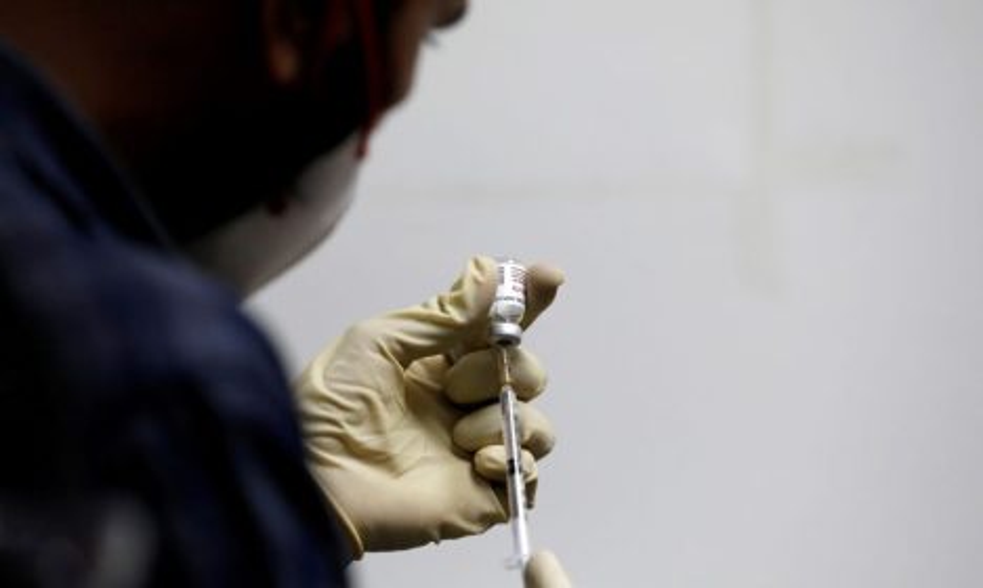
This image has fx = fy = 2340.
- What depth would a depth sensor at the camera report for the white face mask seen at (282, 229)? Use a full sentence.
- Looking through the camera, the white face mask seen at (282, 229) is about 4.1 feet away.
